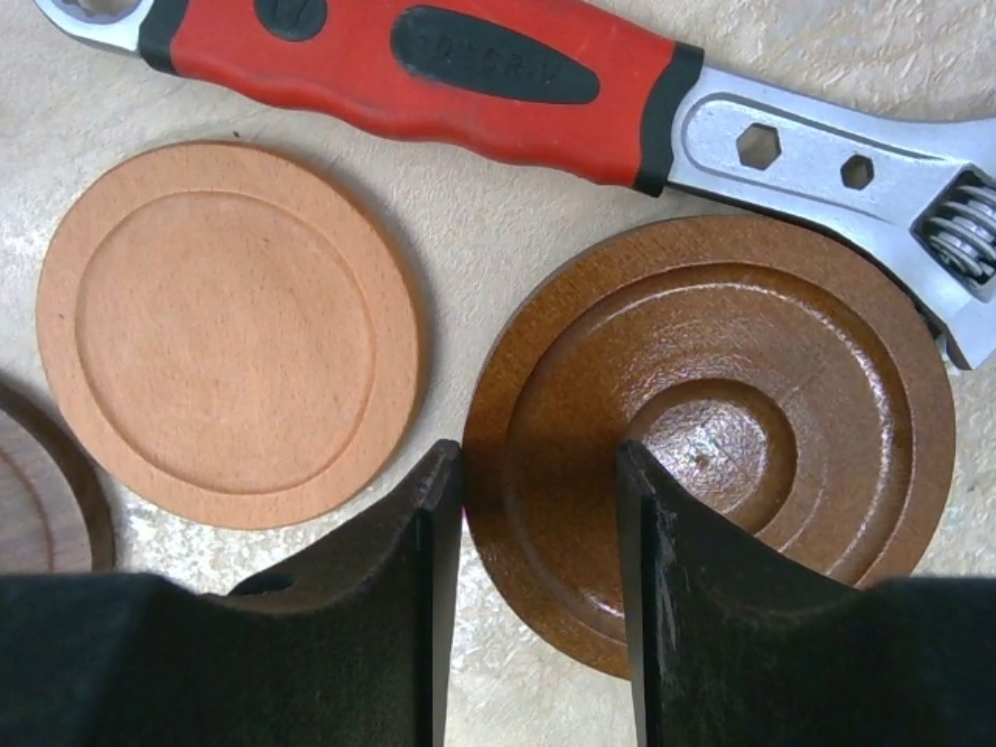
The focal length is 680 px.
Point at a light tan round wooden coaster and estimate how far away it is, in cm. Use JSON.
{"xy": [231, 327], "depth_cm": 15.2}
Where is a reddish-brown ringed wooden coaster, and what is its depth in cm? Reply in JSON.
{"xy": [721, 341], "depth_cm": 14.7}
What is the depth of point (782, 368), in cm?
14.8
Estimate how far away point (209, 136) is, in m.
0.15
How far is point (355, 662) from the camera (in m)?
0.06
